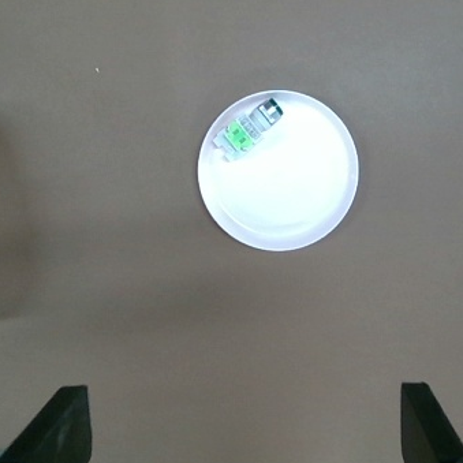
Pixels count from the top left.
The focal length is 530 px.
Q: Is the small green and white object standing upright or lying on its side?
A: It is lying on its side.
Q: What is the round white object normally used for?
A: Holding or serving food
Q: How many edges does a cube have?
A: Twelve
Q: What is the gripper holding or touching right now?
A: The gripper isn't visibly holding or touching anything.
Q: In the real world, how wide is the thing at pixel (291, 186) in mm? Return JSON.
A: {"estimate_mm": 187}
